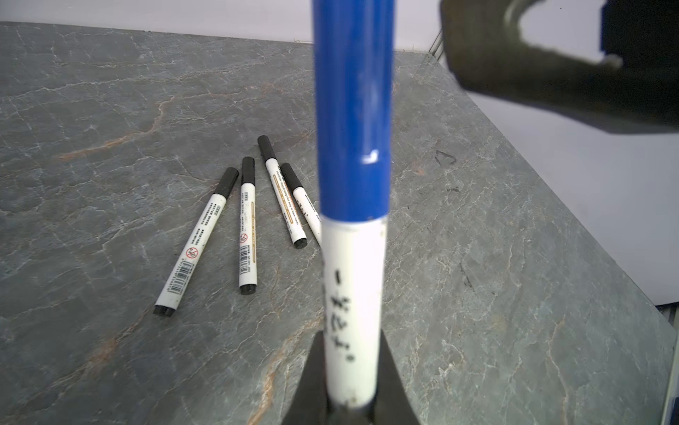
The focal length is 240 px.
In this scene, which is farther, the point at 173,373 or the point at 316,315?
the point at 316,315

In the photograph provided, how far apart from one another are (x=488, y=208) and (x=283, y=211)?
324 mm

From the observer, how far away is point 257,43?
0.391 meters

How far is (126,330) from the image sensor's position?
0.562 feet

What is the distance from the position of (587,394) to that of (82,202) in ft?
1.794

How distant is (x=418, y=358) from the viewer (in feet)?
0.758

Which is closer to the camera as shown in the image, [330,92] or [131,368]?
[330,92]

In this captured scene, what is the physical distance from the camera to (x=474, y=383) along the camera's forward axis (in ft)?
0.777

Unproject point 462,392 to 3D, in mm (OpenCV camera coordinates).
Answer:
(113, 164, 229)

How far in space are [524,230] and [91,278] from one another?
1.718 feet

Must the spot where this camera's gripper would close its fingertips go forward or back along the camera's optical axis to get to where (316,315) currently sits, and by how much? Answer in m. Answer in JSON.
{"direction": "forward", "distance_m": 0.125}

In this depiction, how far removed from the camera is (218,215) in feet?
0.740

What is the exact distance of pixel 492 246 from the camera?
34.3cm

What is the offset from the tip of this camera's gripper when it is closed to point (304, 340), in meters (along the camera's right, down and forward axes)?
(-0.033, 0.055, 0.112)

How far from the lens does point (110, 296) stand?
0.178m

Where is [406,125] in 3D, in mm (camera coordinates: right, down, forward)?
(110, -137, 422)

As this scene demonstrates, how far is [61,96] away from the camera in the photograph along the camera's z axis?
239 millimetres

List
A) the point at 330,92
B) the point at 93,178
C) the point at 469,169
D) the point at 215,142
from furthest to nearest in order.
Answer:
the point at 469,169
the point at 215,142
the point at 93,178
the point at 330,92

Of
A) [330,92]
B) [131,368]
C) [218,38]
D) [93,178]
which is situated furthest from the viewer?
[218,38]

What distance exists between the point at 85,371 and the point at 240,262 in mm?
109

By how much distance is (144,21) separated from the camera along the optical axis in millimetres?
326

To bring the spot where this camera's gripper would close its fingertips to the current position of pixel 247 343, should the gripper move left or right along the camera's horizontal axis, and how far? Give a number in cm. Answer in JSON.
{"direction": "left", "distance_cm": 7.7}

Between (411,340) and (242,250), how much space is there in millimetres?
181

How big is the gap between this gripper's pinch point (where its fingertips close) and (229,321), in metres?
0.141

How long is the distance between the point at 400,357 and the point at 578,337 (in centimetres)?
27.1

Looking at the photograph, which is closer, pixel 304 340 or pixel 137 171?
pixel 304 340

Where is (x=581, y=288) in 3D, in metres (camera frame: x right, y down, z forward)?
(0.362, 0.114, 0.365)
